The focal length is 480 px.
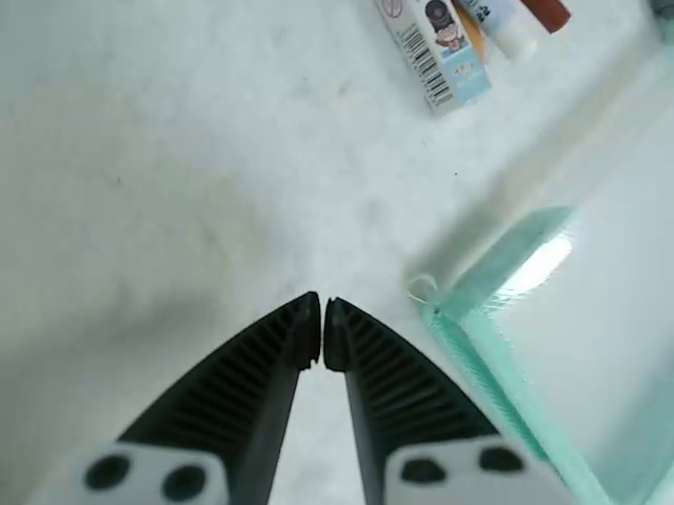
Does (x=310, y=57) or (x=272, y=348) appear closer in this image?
(x=272, y=348)

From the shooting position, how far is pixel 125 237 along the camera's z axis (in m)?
0.141

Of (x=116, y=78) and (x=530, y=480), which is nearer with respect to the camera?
(x=530, y=480)

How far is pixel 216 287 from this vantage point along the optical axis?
15.2 centimetres

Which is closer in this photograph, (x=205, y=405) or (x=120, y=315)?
(x=205, y=405)

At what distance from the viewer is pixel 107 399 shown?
0.137 meters

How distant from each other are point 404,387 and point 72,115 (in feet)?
0.386

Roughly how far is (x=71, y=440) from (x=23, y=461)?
0.48 inches

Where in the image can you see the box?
[434, 47]

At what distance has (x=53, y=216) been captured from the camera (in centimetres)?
13.3

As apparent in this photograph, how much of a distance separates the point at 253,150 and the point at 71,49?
59mm

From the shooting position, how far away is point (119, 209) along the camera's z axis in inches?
5.54

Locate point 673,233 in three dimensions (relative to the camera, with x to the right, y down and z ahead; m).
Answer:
(0.185, -0.007, 0.258)

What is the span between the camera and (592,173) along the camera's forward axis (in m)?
0.236

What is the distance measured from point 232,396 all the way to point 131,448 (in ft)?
0.074

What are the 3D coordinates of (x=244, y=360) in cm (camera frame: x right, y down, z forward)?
(-2.0, 2.6, 11.0)

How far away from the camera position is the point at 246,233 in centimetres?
15.7

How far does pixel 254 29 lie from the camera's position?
0.162 m
